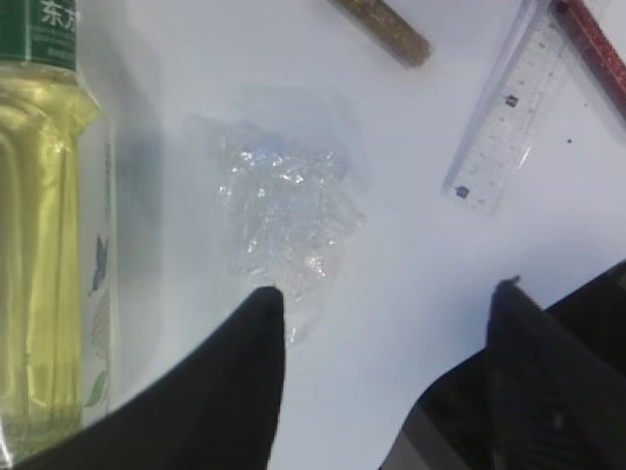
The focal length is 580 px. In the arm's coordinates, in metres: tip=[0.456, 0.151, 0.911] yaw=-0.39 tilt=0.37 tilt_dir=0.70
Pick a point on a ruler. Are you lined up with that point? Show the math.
Ruler: pixel (515, 100)
Where the gripper would land: (326, 229)
Error right in the picture ≈ 0.092 m
Error up in the picture ≈ 0.061 m
Picture right, in the arm's axes = (cos(yaw), sin(yaw)) = (cos(-0.39), sin(-0.39)) = (0.925, -0.380)
Picture up, in the arm's axes = (-sin(yaw), cos(yaw)) = (0.380, 0.925)
Move = error right · picture right + error up · picture up = 0.092 · (0.925, -0.380) + 0.061 · (0.380, 0.925) = (0.108, 0.021) m
Target = tip + move = (0.456, 0.151) + (0.108, 0.021) = (0.564, 0.172) m
Distance to move = √(0.108² + 0.021²) = 0.110 m
Lined up (within 0.02 m)? 0.110 ≥ 0.02, so no
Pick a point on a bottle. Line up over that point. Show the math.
Bottle: pixel (55, 179)
Where the gripper would land: (326, 229)
Error right in the picture ≈ -0.096 m
Error up in the picture ≈ 0.025 m
Picture right, in the arm's axes = (cos(yaw), sin(yaw)) = (cos(-0.39), sin(-0.39)) = (0.925, -0.380)
Picture up, in the arm's axes = (-sin(yaw), cos(yaw)) = (0.380, 0.925)
Move = error right · picture right + error up · picture up = -0.096 · (0.925, -0.380) + 0.025 · (0.380, 0.925) = (-0.079, 0.060) m
Target = tip + move = (0.456, 0.151) + (-0.079, 0.060) = (0.377, 0.211) m
Distance to move = √((-0.079)² + 0.060²) = 0.099 m
Lined up already (within 0.02 m)? 0.099 ≥ 0.02, so no
